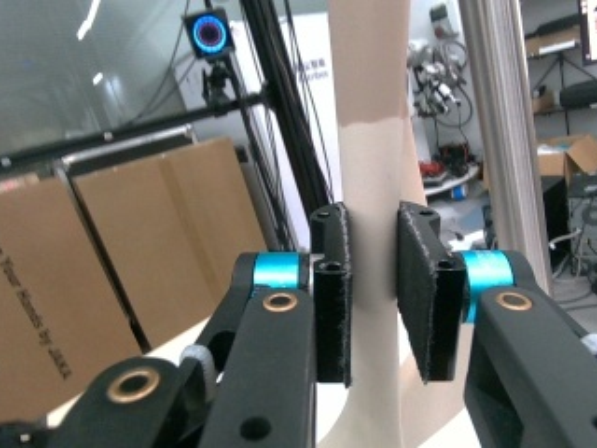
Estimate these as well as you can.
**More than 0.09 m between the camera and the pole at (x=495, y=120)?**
Yes

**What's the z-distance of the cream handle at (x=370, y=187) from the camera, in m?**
About 0.09 m

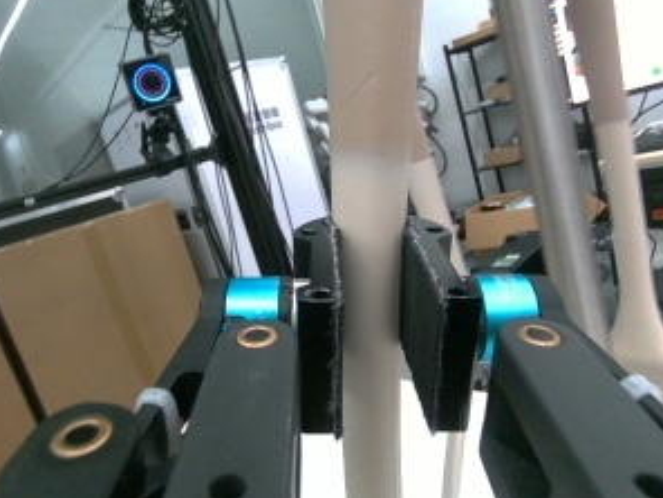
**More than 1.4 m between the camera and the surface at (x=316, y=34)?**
Yes

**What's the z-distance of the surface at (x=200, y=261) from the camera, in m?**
About 2.22 m

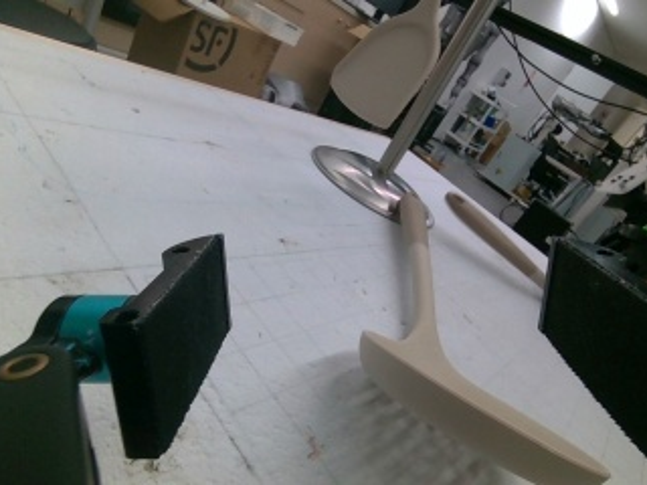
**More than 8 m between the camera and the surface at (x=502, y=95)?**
No

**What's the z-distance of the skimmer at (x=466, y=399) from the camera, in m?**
About 0.14 m

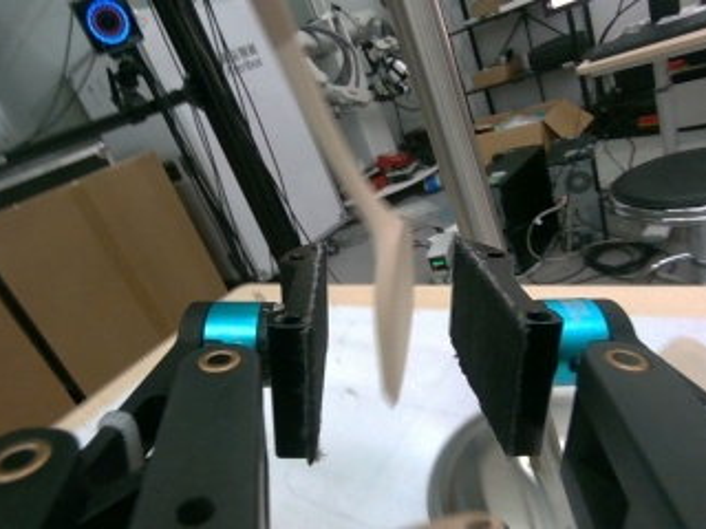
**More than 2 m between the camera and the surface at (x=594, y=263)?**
No

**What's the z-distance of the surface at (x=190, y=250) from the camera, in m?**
About 2.10 m

